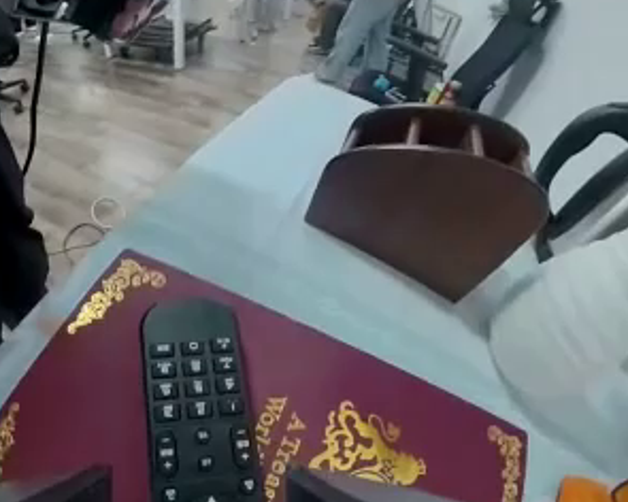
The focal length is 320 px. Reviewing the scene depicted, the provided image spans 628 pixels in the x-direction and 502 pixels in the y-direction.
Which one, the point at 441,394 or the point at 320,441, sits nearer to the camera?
the point at 320,441

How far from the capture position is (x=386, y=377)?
17.1 centimetres

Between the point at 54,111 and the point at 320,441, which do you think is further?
the point at 54,111

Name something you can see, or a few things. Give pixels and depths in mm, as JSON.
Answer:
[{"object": "maroon book", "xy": [414, 456], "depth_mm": 148}, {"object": "remote control", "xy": [201, 464], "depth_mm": 100}]

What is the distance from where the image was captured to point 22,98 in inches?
61.52

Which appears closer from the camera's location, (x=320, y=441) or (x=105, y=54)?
(x=320, y=441)

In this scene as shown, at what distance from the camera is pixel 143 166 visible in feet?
4.596

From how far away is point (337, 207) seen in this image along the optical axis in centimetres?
27.9

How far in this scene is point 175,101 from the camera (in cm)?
187.5

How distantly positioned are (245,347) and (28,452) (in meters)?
0.117

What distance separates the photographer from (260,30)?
10.557 feet

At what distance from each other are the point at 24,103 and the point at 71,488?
2.578 meters

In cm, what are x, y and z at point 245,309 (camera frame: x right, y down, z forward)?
(-3.5, 3.1, 16.9)

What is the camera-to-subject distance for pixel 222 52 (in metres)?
2.632

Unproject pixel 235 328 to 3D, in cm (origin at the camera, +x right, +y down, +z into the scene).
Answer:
(-3.6, 3.6, 14.5)

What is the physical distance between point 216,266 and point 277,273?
0.160 ft

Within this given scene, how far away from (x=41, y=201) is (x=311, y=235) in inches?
56.97

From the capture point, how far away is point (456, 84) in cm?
144.3
